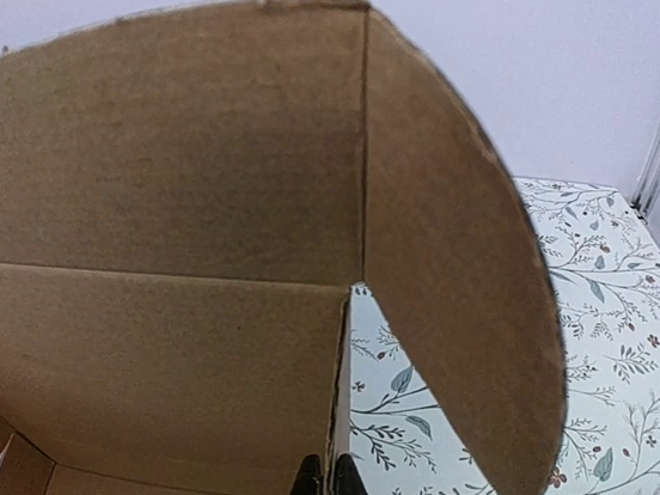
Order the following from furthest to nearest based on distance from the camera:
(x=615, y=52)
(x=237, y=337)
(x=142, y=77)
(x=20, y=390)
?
(x=615, y=52) > (x=20, y=390) > (x=237, y=337) > (x=142, y=77)

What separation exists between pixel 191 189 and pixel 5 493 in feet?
1.01

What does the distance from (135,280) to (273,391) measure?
65 mm

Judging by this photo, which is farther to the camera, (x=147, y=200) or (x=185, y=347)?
(x=185, y=347)

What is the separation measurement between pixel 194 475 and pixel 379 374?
0.18m

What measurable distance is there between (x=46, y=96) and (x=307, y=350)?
0.10 meters

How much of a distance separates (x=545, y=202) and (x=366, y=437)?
42.3 centimetres

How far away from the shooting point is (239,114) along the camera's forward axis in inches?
2.74

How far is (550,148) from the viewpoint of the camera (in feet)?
1.79

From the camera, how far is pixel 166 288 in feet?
0.34

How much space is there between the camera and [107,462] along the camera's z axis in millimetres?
233

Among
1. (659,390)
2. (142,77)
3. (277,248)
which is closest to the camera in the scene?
(142,77)

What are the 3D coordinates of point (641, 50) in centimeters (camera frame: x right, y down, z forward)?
(44.8, -28.6, 42.1)

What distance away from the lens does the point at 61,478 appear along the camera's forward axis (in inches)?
9.88

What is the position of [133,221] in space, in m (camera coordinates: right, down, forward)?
(-0.046, -0.006, 0.089)

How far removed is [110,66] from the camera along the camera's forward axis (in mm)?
62

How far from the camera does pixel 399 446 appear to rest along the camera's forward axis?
0.935 feet

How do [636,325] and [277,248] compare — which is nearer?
[277,248]

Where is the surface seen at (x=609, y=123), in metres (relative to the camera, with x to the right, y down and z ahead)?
(0.424, -0.191, 0.502)

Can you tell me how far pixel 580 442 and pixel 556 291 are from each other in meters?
0.18

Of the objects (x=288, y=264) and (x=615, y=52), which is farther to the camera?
(x=615, y=52)

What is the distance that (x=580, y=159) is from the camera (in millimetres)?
546

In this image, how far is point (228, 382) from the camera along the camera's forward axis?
0.451 ft
